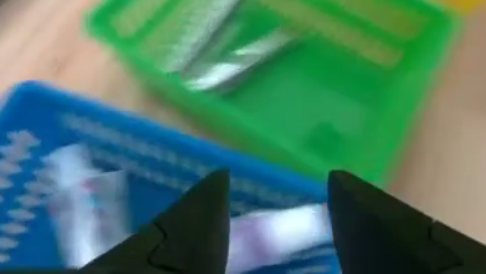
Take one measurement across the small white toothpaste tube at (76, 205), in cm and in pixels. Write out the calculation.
Physical span: about 3.9 cm
Edge pixels: (48, 207), (126, 202)
Span in pixels = sqrt((126 - 48)^2 + (207 - 202)^2) = 78 px
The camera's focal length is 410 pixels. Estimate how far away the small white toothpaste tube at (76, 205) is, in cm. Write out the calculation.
Distance from the camera = focal length * physical span / span in pixels = 410 * 3.9 / 78 = 20.5 cm
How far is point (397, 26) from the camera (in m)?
0.225
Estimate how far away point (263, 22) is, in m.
0.256
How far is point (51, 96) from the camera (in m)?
0.172
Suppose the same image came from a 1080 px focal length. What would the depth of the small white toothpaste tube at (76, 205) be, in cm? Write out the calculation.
Distance from the camera = focal length * physical span / span in pixels = 1080 * 3.9 / 78 = 54.0 cm
